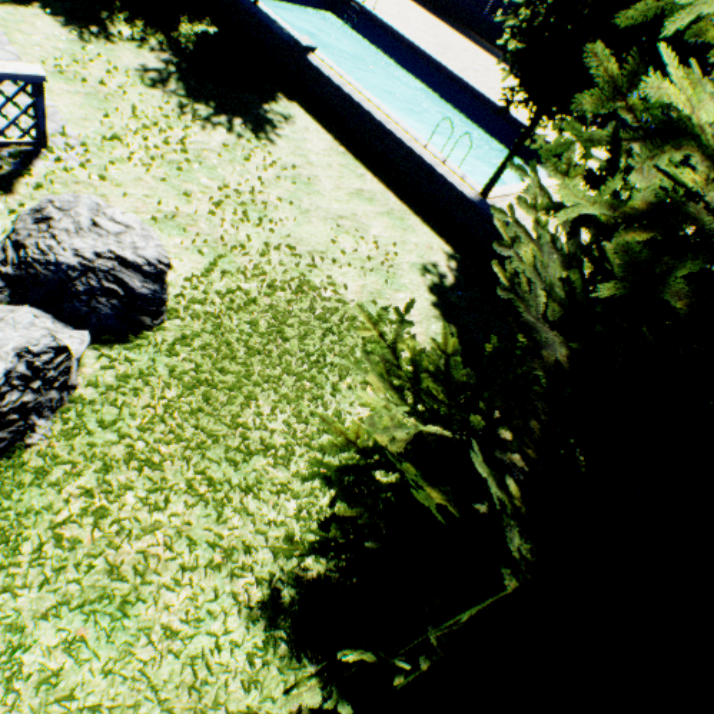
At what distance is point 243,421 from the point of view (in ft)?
15.4

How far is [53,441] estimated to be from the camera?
3787 millimetres

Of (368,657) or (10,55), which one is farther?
(10,55)

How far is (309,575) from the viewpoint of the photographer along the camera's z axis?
413 cm

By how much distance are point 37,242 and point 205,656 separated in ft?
13.7

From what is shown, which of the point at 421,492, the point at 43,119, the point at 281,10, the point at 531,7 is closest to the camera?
the point at 421,492

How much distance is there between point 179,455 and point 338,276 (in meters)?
3.75

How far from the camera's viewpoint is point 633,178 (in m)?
2.25

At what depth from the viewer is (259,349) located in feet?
17.5

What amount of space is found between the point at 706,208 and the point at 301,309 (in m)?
4.57

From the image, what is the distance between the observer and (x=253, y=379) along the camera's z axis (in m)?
5.10

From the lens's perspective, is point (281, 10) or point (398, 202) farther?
point (281, 10)

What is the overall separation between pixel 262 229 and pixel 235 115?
364 cm

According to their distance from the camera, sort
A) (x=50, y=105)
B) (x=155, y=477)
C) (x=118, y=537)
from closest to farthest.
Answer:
(x=118, y=537), (x=155, y=477), (x=50, y=105)

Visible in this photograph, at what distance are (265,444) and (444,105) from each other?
18.9 meters

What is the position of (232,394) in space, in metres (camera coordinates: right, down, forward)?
(-1.34, 0.39, 4.83)

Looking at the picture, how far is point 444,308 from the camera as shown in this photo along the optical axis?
24.9 feet

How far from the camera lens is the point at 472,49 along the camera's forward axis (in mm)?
23348

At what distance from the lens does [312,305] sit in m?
6.29

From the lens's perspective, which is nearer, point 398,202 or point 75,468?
point 75,468

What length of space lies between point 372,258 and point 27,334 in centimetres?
517

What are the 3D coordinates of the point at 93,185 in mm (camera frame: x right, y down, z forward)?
(-3658, -2384, 5948)

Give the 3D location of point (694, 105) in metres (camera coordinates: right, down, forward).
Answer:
(1.29, -0.97, 1.82)
